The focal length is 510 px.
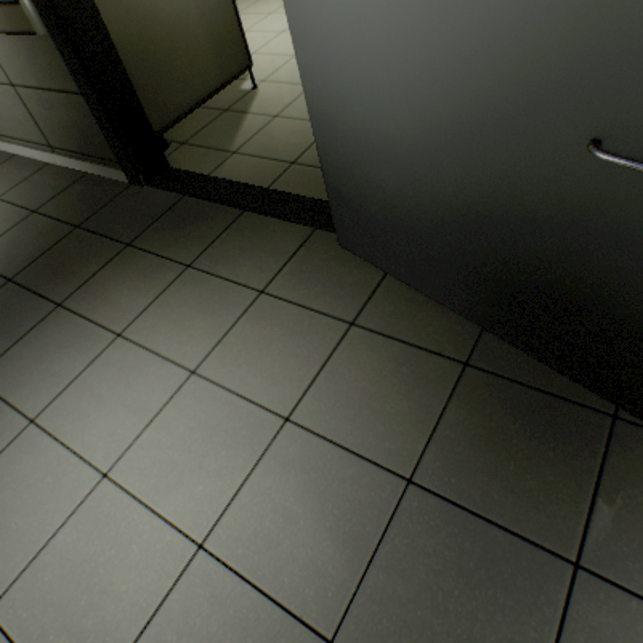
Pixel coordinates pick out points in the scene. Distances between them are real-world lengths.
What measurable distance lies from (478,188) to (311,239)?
1.20 meters

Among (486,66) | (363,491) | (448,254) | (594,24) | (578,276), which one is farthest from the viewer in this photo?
(448,254)

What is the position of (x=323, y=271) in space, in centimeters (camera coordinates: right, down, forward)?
(1, -25, 246)

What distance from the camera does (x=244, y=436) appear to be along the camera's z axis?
1.97 meters

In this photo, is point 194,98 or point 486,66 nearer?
point 486,66

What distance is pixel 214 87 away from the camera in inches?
143

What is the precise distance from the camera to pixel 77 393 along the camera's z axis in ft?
7.44

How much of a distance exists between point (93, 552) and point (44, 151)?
10.4 feet

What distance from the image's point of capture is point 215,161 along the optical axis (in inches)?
132

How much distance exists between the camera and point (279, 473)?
1857 millimetres

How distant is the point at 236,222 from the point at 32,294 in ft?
3.87

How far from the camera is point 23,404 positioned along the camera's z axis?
7.50ft

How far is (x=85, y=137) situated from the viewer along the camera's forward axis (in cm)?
330

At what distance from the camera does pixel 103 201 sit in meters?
3.30

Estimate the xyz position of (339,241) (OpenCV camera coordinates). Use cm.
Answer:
(8, -40, 248)

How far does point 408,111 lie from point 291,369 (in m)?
1.10

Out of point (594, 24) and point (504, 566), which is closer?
point (594, 24)

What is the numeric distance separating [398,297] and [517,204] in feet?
2.79

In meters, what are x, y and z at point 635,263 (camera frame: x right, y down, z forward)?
(0.80, -0.16, 1.32)

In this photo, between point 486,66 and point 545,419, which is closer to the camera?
point 486,66

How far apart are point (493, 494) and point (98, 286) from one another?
84.4 inches

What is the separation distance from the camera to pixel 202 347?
230cm

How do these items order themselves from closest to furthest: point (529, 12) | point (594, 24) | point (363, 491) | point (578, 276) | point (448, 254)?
1. point (594, 24)
2. point (529, 12)
3. point (578, 276)
4. point (363, 491)
5. point (448, 254)
